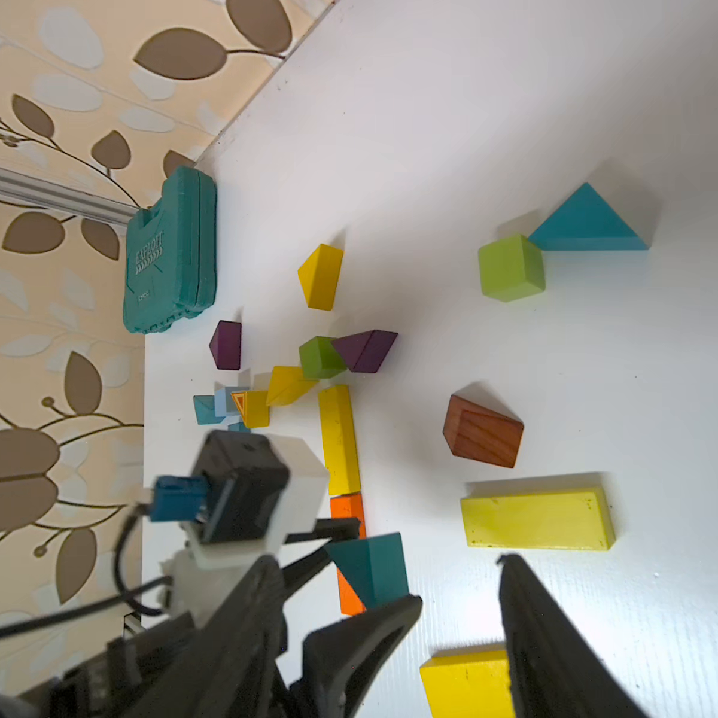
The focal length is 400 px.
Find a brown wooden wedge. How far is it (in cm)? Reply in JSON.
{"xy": [483, 432], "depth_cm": 26.1}
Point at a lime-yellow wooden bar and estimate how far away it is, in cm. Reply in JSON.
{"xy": [537, 519], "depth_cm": 24.0}
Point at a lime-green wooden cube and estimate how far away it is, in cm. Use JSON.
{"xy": [513, 267], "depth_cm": 24.1}
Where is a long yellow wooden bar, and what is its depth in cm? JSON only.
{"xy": [339, 438], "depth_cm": 35.9}
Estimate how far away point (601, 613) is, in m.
0.227
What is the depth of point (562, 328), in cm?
24.9
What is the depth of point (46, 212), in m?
0.743
